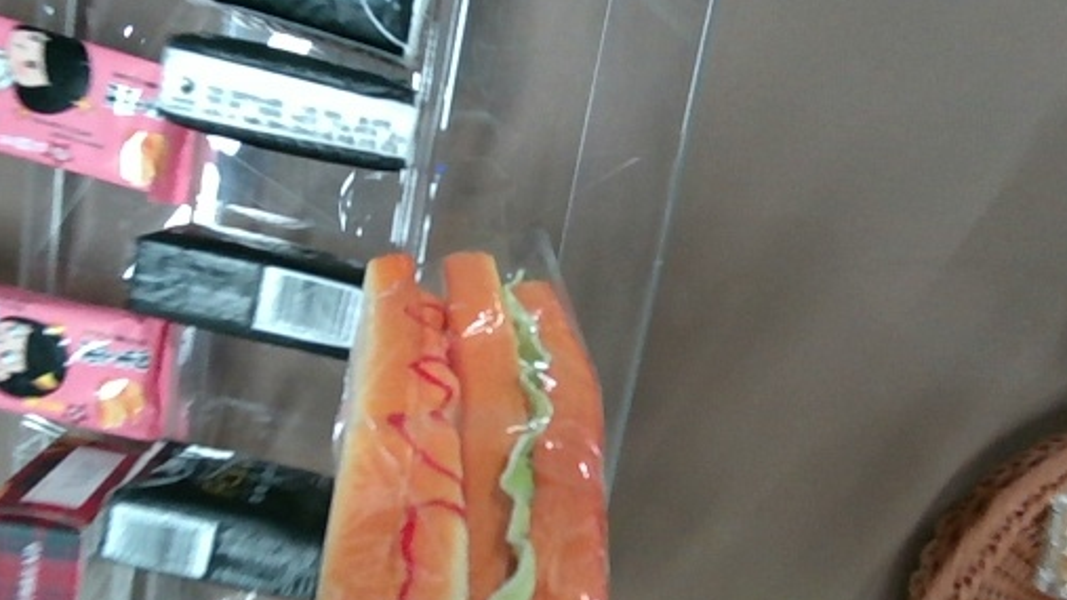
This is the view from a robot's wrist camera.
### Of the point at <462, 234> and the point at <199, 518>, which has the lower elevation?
the point at <462, 234>

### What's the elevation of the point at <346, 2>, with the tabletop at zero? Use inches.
4.7 inches

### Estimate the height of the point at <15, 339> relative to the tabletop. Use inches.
2.7 inches

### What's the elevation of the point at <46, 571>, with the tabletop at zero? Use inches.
4.4 inches

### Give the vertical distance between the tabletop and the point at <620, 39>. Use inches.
0.0 inches

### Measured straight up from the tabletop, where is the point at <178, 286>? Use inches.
5.7 inches

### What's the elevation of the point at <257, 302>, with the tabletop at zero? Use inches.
5.7 inches

